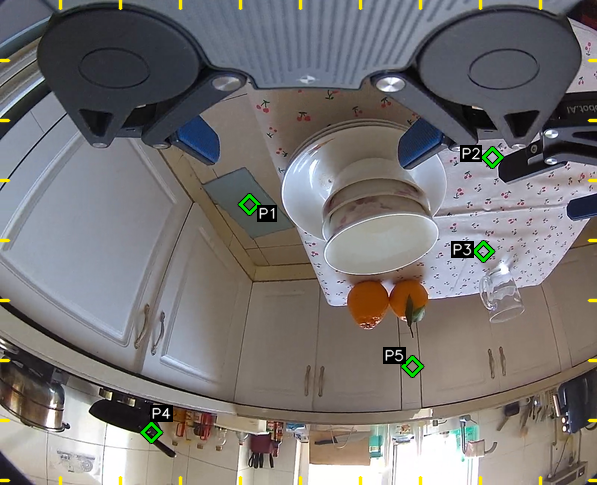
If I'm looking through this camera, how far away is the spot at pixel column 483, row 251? 42.4 cm
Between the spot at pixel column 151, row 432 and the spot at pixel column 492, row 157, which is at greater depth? the spot at pixel column 151, row 432
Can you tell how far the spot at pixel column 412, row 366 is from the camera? 102.2 cm
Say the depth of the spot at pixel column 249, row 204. 116.1 cm
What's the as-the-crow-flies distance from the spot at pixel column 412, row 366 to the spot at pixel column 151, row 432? 107.2 cm
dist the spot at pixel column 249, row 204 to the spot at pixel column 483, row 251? 93.6 cm
